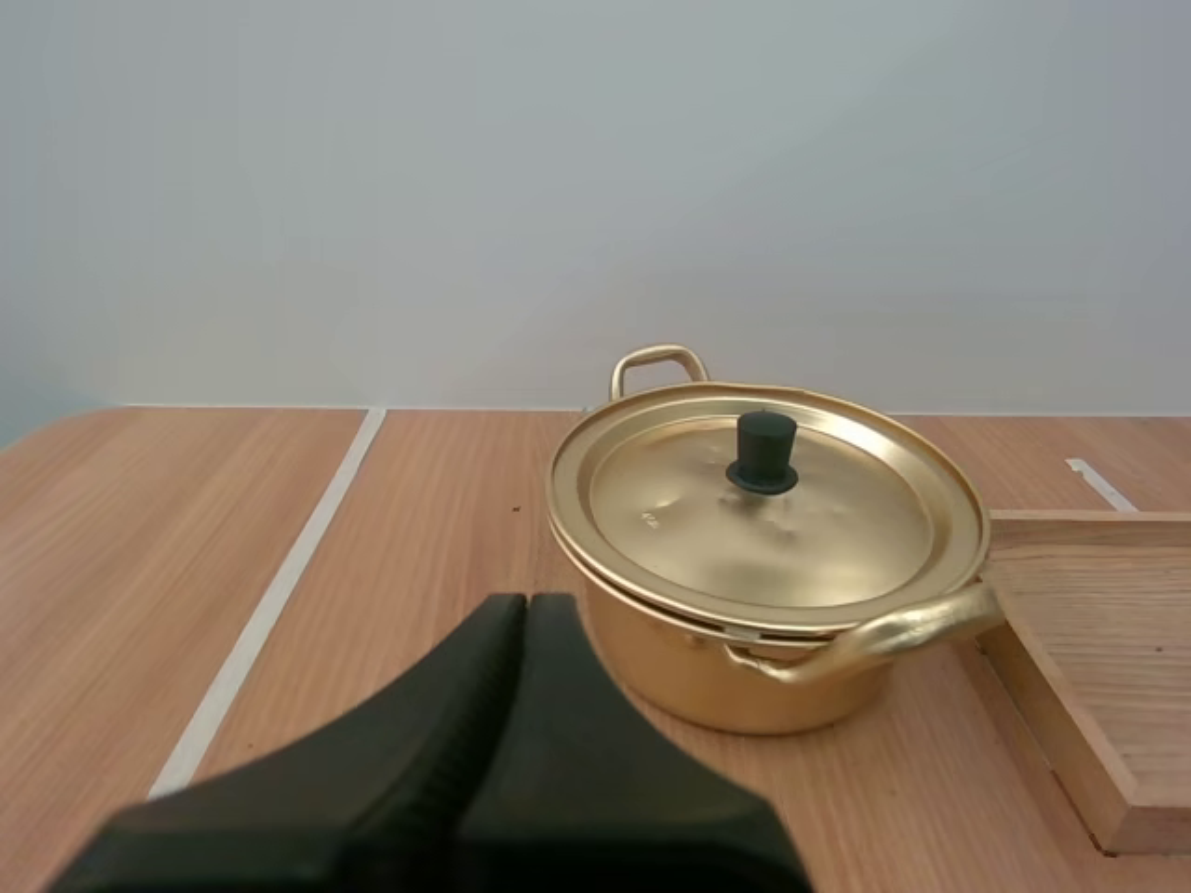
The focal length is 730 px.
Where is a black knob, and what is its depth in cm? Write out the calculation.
Location: (762, 453)
Edges: (762, 410), (762, 495)
Span in the image = 495 - 410 = 85 px
Physical span ≈ 3.3 cm
Depth = focal length × physical span / span in the image = 730 × 3.3 / 85 = 28.3 cm
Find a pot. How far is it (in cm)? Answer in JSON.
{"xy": [745, 679], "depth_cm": 24.3}
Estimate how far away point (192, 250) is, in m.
0.439
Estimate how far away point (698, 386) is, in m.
0.353
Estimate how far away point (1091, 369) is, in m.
0.483
